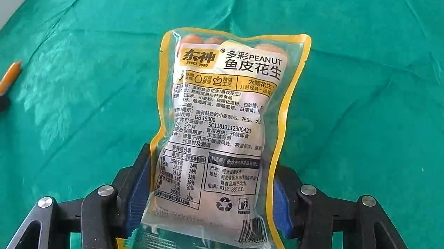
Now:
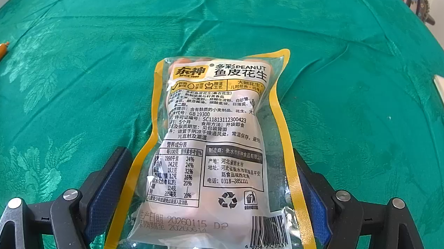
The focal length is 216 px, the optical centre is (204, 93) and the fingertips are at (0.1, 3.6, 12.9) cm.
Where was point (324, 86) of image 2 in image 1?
[362, 134]
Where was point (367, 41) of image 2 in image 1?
[412, 66]
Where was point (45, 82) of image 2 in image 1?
[58, 117]
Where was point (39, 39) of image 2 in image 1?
[51, 58]
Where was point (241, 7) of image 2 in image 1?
[273, 18]
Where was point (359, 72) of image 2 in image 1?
[402, 112]
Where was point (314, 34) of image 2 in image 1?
[357, 60]
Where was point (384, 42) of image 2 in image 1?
[429, 64]
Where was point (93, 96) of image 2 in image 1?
[108, 142]
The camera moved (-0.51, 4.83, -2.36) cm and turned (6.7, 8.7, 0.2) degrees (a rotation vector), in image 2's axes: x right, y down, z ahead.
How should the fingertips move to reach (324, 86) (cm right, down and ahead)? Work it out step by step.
Match in image 1: (362, 134)
Lens distortion: too large to triangulate
Depth by eye ≈ 15.0 cm
Right of the camera ≈ 9.4 cm
Down from the camera ≈ -0.5 cm
Offset = (right, down, depth) - fingertips = (9.4, -0.5, 15.0) - (0.1, 3.6, 12.9) = (9.3, -4.1, 2.1) cm
Is that point where the fingertips would close? no
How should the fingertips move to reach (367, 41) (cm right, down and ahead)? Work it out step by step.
Match in image 1: (412, 66)
Lens distortion: too large to triangulate
Depth by eye ≈ 19.0 cm
Right of the camera ≈ 18.6 cm
Down from the camera ≈ -5.9 cm
Offset = (right, down, depth) - fingertips = (18.6, -5.9, 19.0) - (0.1, 3.6, 12.9) = (18.5, -9.5, 6.1) cm
Is that point where the fingertips would close? no
